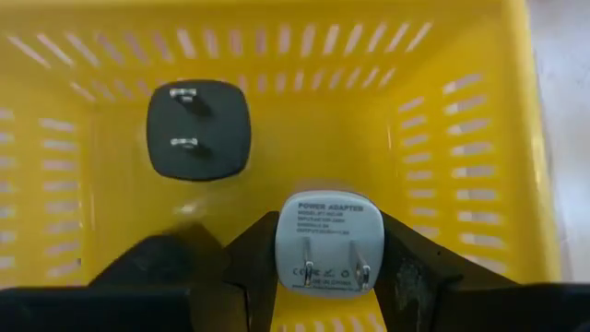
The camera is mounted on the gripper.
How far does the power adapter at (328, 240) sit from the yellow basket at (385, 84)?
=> 7.2 cm
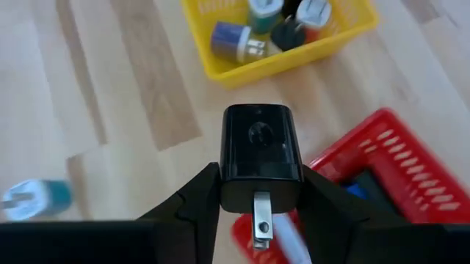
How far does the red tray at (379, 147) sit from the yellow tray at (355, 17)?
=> 12.0 cm
